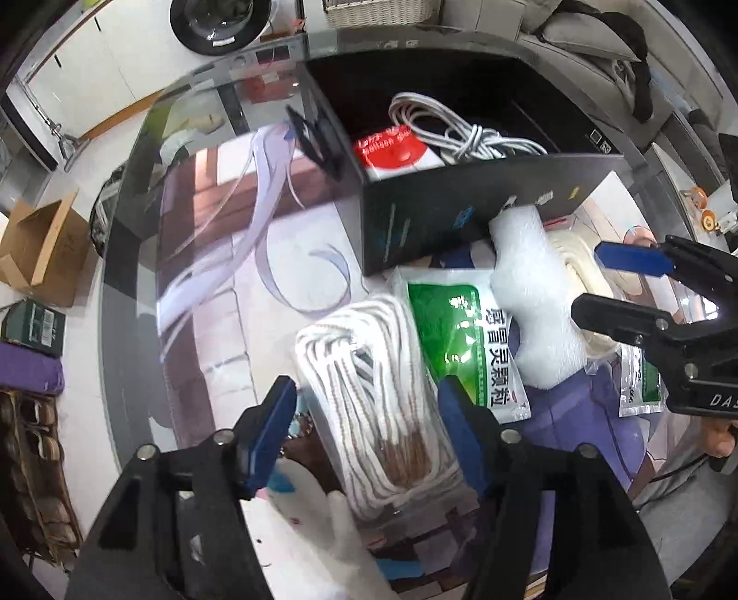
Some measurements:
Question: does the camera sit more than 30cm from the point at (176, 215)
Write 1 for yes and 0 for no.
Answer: 0

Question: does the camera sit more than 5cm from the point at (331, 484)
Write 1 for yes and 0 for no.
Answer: 1

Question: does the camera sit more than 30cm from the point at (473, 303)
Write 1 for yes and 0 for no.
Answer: 0

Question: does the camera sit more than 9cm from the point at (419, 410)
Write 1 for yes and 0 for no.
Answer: 1

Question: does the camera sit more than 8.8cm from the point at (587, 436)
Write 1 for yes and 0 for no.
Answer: 1

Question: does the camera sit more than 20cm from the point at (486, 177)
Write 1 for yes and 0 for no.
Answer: 0

